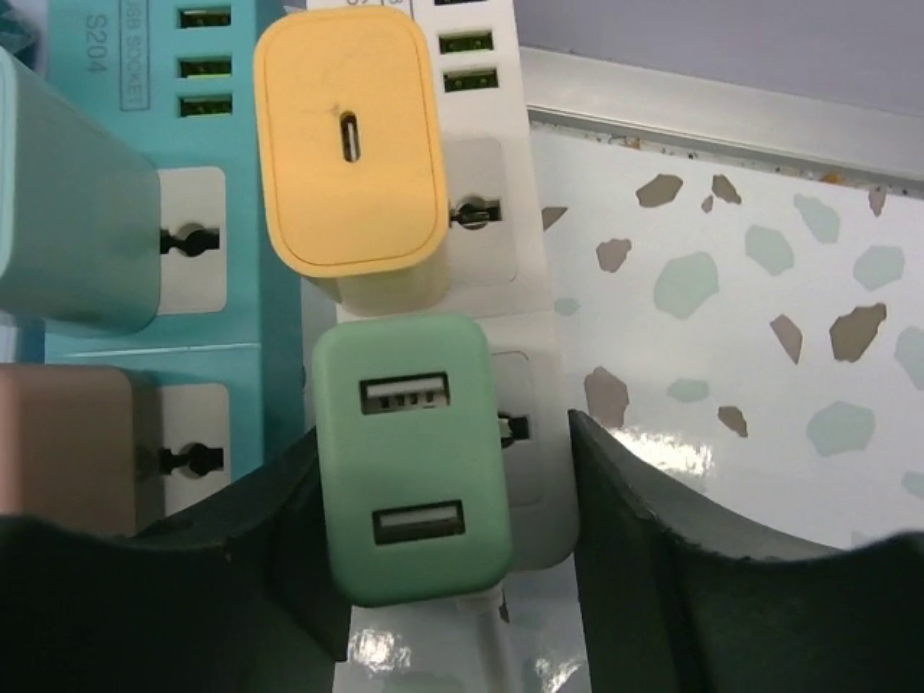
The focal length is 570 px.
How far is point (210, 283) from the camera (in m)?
0.12
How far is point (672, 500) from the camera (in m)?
0.09
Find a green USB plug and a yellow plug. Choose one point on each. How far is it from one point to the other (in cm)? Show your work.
Green USB plug: pixel (406, 404), depth ≈ 8.1 cm
Yellow plug: pixel (351, 150), depth ≈ 8.7 cm
Difference across the image ≈ 3.9 cm
Depth difference = 8.7 − 8.1 = 0.6 cm
Distance = √(difference across the image² + depth difference²) = √(3.9² + 0.6²) = 3.9 cm
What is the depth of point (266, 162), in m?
0.08
